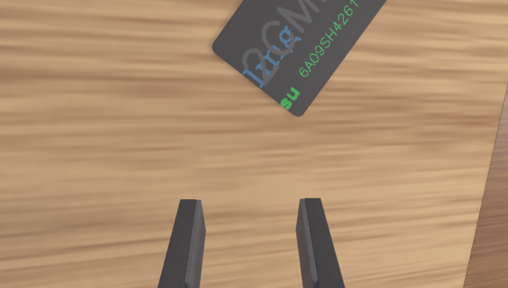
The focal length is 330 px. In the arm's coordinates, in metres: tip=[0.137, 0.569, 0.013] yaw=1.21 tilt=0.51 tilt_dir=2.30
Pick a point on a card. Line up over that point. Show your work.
Card: at (293, 44)
Going straight down, the gripper lands at: (234, 185)
Gap right in the picture ~ 0.028 m
Gap up in the picture ~ 0.066 m
Picture right, in the arm's axes = (cos(yaw), sin(yaw)) = (cos(1.21), sin(1.21)) = (0.353, 0.936)
Picture up, in the arm's axes = (-sin(yaw), cos(yaw)) = (-0.936, 0.353)
Move = gap right * picture right + gap up * picture up = 0.028 * (0.353, 0.936) + 0.066 * (-0.936, 0.353) = (-0.052, 0.050) m
Goal = tip + move = (0.137, 0.569) + (-0.052, 0.050) = (0.085, 0.619) m
Distance to move = sqrt((-0.052)**2 + 0.050**2) = 0.072 m
Lined up already (within 0.02 m)? 0.072 >= 0.02, so no
